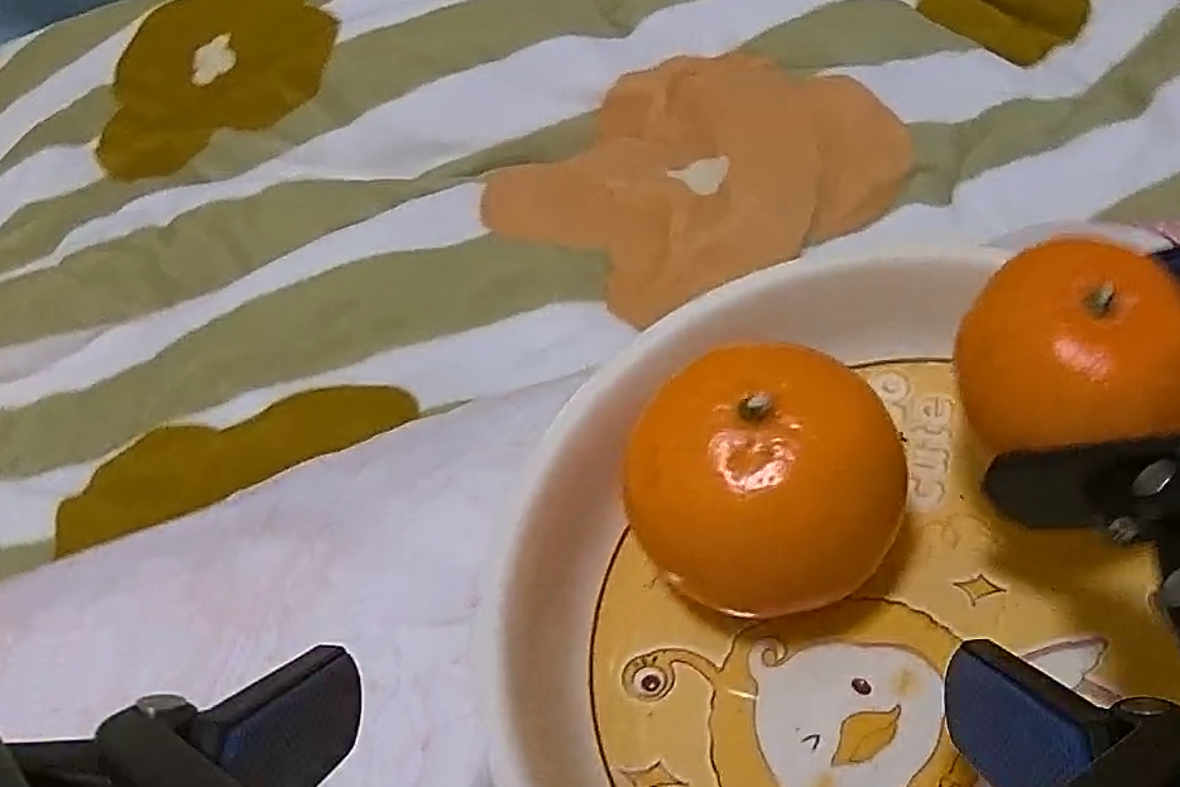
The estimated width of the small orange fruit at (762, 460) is 2.4 in.
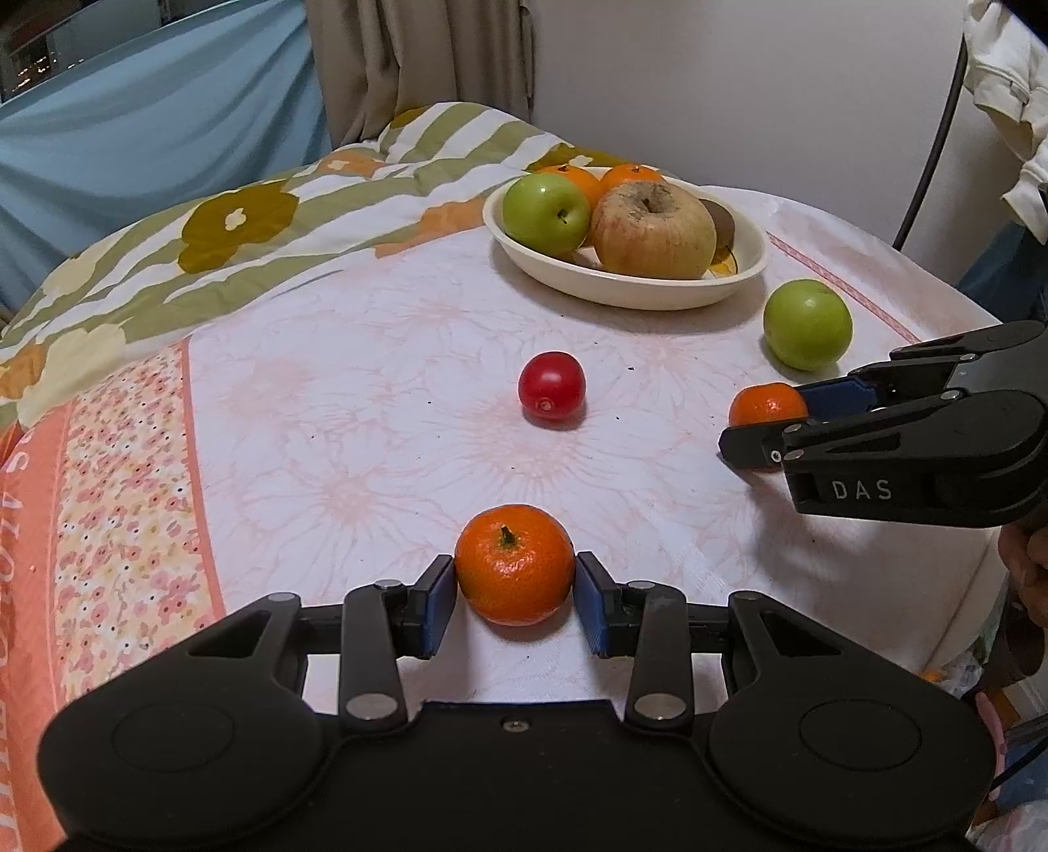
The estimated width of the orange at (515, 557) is 1.4 in.
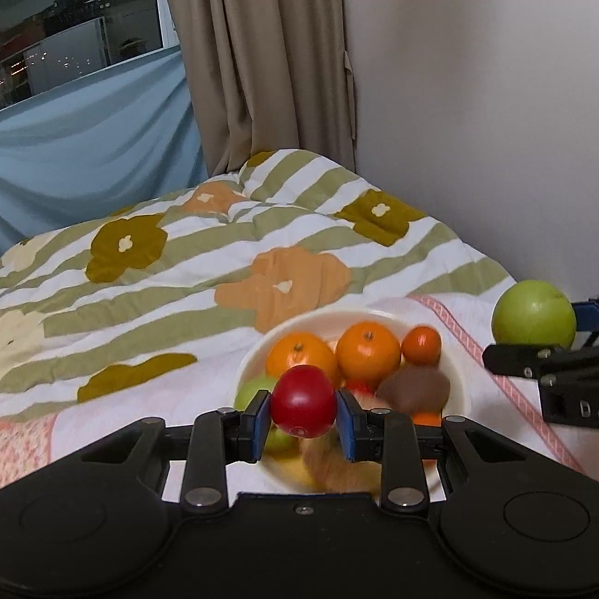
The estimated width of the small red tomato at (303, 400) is 1.1 in.
